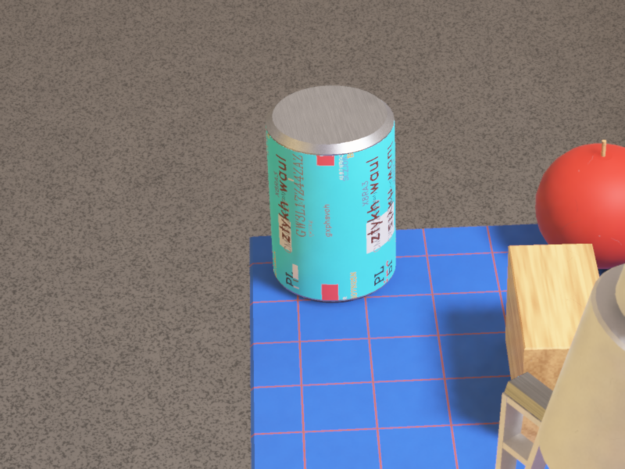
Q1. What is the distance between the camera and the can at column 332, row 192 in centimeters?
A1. 106.1

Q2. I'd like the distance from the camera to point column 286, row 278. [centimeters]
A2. 111.1

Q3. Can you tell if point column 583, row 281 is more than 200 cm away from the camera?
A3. no

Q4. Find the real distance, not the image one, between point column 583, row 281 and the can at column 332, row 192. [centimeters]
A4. 15.3

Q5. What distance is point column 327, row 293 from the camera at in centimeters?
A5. 110.1

